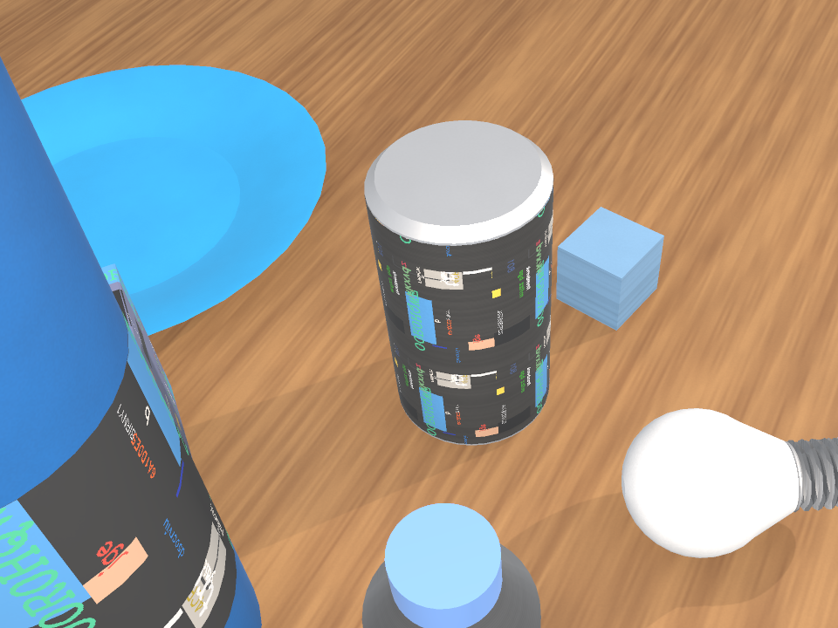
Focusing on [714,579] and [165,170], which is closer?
[714,579]

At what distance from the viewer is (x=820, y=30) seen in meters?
0.576

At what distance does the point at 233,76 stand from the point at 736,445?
381mm

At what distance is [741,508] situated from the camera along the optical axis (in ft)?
1.021

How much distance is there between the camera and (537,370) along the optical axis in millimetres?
368

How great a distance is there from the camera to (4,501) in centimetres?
20.1

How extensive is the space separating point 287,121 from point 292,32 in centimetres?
13.2

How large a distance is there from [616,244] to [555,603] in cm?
16.1

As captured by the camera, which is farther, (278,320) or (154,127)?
(154,127)

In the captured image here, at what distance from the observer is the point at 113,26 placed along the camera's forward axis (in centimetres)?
66.1

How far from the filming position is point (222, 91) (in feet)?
1.836

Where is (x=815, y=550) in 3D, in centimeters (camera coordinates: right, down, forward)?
(14.7, 8.8, 34.2)

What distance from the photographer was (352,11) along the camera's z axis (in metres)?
0.645

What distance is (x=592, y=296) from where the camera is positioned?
0.421 m

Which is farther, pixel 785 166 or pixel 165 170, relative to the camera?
pixel 165 170

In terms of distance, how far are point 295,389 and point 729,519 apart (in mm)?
195

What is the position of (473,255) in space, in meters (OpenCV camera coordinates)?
(0.018, -0.019, 0.304)
